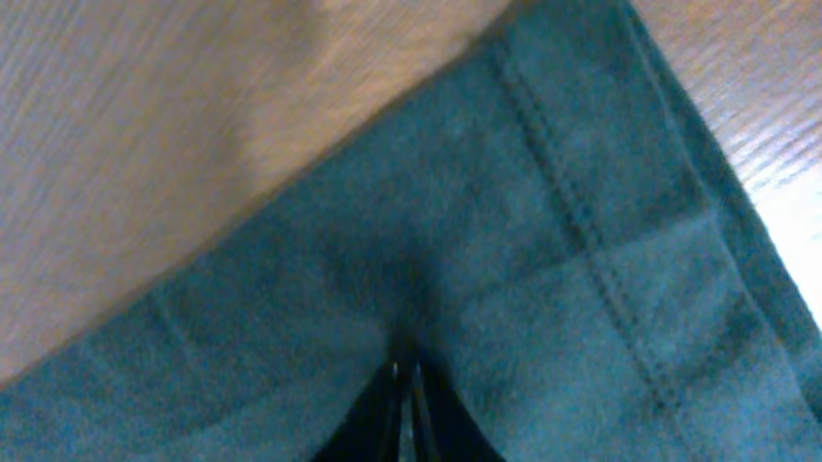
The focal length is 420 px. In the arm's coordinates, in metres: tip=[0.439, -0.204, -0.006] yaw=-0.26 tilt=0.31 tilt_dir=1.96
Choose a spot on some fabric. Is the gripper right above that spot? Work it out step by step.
Fabric: at (384, 257)
Going straight down, the gripper lands at: (410, 372)
Offset right in the picture: about -0.006 m
Offset up in the picture: about 0.028 m
Picture right, in the arm's axes = (cos(yaw), sin(yaw)) = (cos(-0.26), sin(-0.26)) = (0.966, -0.257)
Picture up, in the arm's axes = (-sin(yaw), cos(yaw)) = (0.257, 0.966)
Move = offset right * picture right + offset up * picture up = -0.006 * (0.966, -0.257) + 0.028 * (0.257, 0.966) = (0.001, 0.029) m
New position = tip + move = (0.439, -0.204) + (0.001, 0.029) = (0.440, -0.175) m
Length of the move = sqrt(0.001^2 + 0.029^2) = 0.029 m
Lined up (within 0.02 m)? 0.029 >= 0.02, so no
